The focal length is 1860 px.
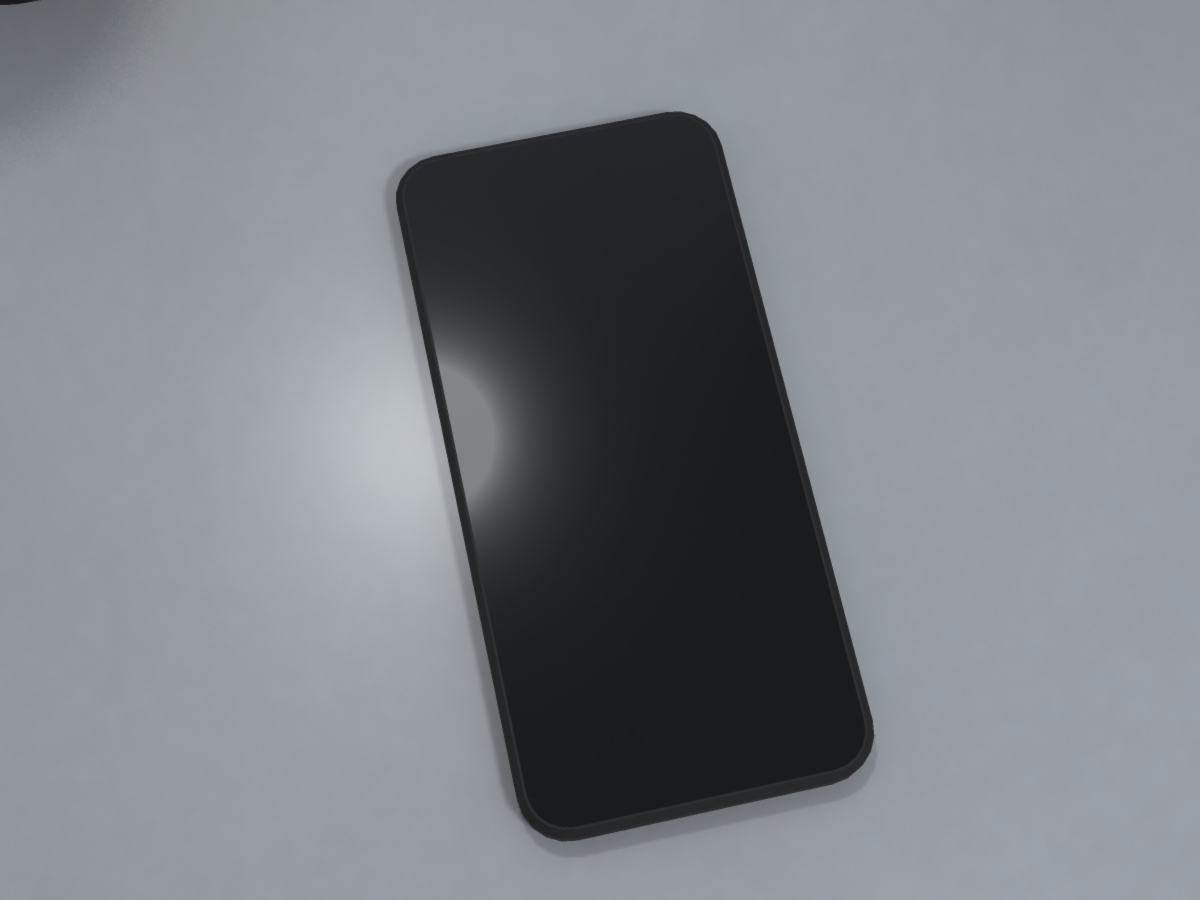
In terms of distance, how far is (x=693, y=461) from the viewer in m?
0.375

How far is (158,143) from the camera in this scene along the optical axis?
15.89 inches

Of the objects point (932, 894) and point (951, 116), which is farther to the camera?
point (951, 116)

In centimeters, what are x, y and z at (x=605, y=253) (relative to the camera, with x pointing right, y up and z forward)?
(0.1, 4.1, 38.9)

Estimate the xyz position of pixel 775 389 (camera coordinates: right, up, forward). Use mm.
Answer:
(36, 12, 380)

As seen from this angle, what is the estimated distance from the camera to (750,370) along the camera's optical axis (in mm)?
381

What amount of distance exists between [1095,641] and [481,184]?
0.157 meters

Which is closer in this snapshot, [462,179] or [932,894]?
[932,894]

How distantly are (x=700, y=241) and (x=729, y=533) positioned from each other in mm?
63

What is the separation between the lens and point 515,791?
14.03 inches

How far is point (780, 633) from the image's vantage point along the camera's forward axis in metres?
0.365

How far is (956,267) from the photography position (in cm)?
39.8

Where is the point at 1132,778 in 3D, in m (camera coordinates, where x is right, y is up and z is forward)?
(0.105, -0.064, 0.366)

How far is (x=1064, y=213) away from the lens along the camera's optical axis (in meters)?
0.402

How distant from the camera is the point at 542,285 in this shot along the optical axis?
0.386m

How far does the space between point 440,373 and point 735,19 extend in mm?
108

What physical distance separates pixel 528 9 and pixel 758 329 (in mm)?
93

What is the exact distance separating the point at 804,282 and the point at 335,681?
0.129 metres

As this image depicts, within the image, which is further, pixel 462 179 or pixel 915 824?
pixel 462 179

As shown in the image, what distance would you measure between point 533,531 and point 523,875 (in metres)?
0.067

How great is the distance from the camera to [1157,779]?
0.366m
